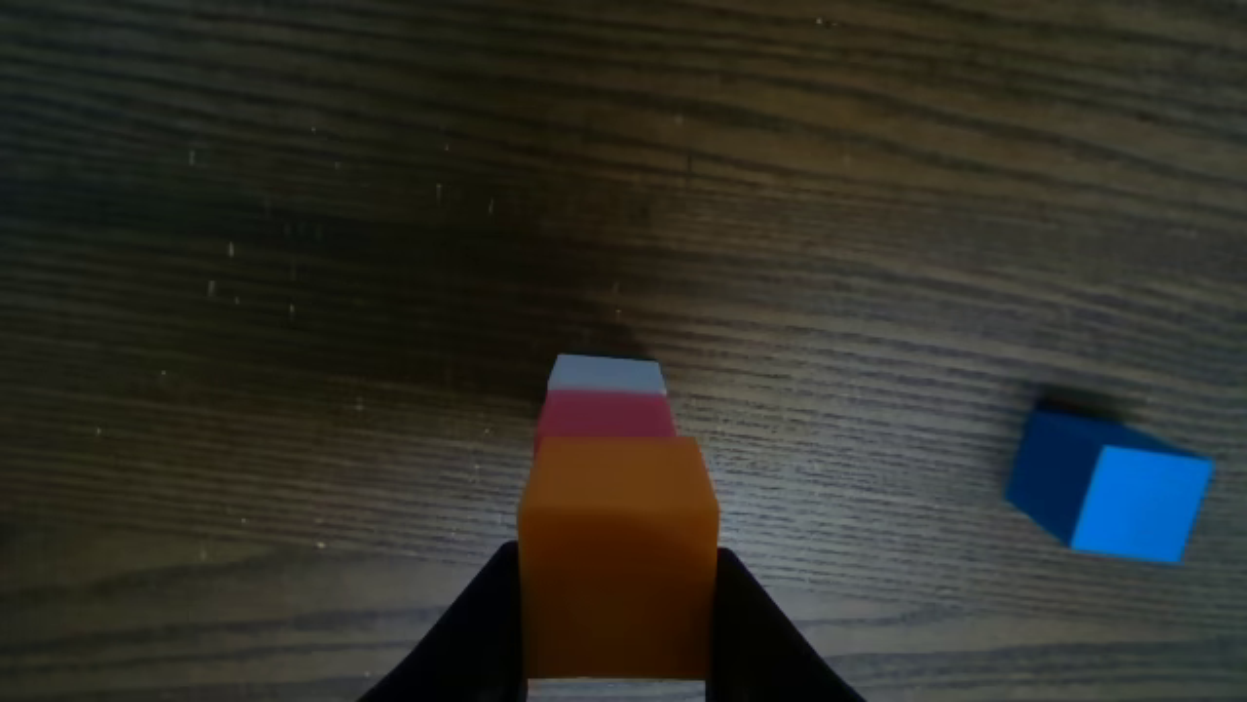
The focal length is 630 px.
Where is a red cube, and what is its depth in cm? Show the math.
Position in the image: (606, 414)
Edges: (539, 421), (669, 407)
Size in the image = √((669 − 539)² + (421 − 407)²) = 131 px
True size ≈ 2.7 cm
Distance = focal length × true size / size in the image = 630 × 2.7 / 131 = 13.0 cm
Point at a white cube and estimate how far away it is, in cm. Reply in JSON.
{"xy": [606, 375], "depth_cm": 14.6}
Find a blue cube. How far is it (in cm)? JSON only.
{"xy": [1107, 486], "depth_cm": 14.2}
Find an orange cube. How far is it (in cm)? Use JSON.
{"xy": [618, 556], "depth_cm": 8.4}
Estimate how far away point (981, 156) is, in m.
0.151
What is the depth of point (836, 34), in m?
0.146
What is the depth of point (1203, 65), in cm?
14.8
